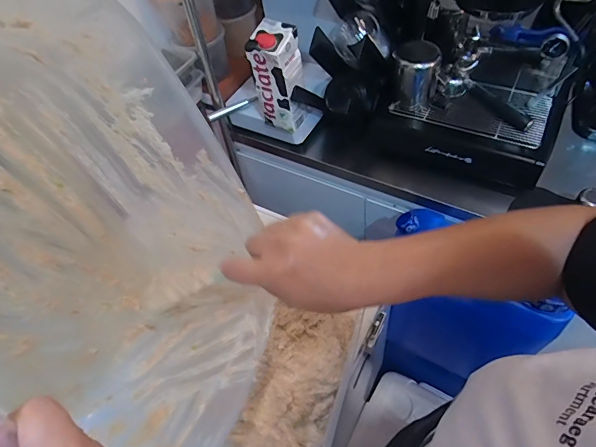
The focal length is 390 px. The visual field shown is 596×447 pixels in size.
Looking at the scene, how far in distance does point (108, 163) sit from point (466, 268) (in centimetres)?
36.7

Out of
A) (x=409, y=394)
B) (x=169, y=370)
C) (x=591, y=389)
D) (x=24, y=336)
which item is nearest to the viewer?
(x=591, y=389)

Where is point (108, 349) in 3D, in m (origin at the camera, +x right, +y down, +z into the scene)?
(-0.194, 0.130, 0.418)

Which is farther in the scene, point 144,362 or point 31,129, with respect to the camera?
point 144,362

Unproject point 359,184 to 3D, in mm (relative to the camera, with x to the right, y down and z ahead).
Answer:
(143, -90, 885)

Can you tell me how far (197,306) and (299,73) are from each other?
1.632 feet

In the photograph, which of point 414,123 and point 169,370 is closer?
point 169,370

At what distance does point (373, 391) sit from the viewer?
1037mm

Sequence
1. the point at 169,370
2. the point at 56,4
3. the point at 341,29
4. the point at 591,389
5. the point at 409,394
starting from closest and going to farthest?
the point at 591,389 → the point at 56,4 → the point at 169,370 → the point at 341,29 → the point at 409,394

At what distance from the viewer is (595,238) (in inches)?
12.01

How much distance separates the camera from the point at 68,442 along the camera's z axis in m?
0.202

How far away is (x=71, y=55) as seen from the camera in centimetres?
32.9

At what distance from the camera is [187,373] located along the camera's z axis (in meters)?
0.402

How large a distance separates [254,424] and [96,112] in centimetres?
39.5

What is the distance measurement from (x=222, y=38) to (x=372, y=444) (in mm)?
1025

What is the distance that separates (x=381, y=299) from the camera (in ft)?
1.076

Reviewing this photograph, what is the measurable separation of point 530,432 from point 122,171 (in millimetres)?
414

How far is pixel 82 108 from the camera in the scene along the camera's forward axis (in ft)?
1.221

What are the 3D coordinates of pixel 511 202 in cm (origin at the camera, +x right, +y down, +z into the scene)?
(42.1, -4.1, 74.3)

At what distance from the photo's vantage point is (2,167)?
35.0 cm

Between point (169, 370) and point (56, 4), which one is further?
point (169, 370)

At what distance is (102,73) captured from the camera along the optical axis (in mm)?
338

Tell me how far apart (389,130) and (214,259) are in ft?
1.657
